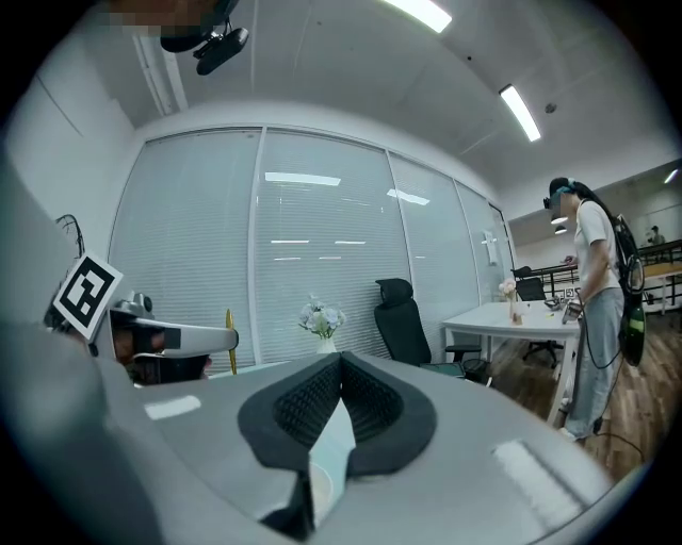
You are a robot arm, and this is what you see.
<question>The black office chair @ (x=402, y=314) is it farther from camera than point (x=440, y=178)? Reply YES or NO.</question>
<answer>NO</answer>
<question>Which is farther from the spot the photo was taken from, point (x=370, y=175) or point (x=482, y=242)?</question>
<answer>point (x=482, y=242)</answer>
<question>How far away does point (x=197, y=244) sit from the point where this was shot? I need it in cm.</question>
<answer>73.2 centimeters</answer>
